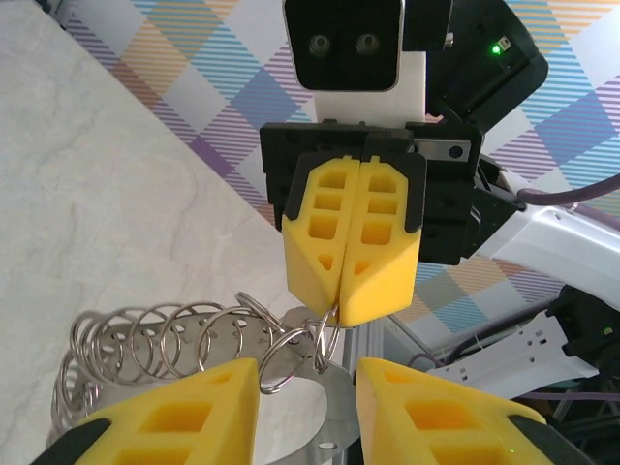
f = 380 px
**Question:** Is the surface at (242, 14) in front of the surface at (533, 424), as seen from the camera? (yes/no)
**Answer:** No.

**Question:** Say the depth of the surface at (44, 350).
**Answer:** 33.5 cm.

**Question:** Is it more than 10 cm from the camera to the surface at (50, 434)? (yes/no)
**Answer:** Yes.

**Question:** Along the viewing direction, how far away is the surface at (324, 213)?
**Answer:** 13.9 cm.

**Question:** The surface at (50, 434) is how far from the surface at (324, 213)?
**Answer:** 31.6 cm.

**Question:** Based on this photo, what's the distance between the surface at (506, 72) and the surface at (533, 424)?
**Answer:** 20.4 cm.

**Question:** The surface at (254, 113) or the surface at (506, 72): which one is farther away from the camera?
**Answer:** The surface at (254, 113).

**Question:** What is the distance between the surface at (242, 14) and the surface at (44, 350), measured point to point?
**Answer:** 51.3 cm.

